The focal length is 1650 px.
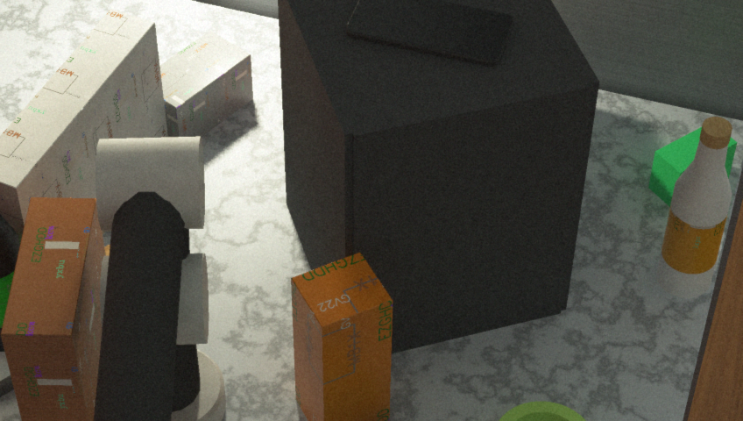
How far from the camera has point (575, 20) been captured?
78.35 inches

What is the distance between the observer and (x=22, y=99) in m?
2.022

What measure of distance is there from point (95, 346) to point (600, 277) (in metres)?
0.566

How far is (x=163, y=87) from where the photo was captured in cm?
193.1

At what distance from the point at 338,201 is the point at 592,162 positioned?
1.522 ft

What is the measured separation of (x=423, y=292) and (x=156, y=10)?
0.648 m

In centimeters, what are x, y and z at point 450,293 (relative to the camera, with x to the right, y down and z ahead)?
(8.2, 8.6, 171.3)

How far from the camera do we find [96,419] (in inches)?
56.47

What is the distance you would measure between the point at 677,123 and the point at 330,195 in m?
0.561

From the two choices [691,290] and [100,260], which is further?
[691,290]

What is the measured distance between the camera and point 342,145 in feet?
5.005

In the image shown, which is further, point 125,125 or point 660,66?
point 660,66

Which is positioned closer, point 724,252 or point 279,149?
point 279,149

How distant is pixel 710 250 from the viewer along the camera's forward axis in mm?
1761

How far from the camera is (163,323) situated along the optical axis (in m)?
1.475

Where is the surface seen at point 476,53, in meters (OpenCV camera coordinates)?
(0.099, -0.148, 1.571)

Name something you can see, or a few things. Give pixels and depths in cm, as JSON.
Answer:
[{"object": "bottle", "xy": [697, 216], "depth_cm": 171.9}]

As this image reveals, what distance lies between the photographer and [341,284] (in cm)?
156.7
